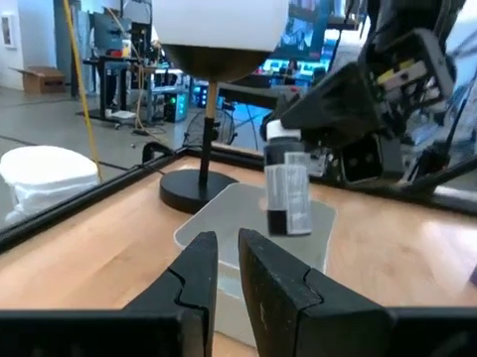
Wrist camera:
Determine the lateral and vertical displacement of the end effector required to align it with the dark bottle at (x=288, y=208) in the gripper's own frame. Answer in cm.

6.2cm right, 4.9cm down.

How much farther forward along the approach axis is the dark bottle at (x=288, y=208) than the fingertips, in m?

About 0.132m.

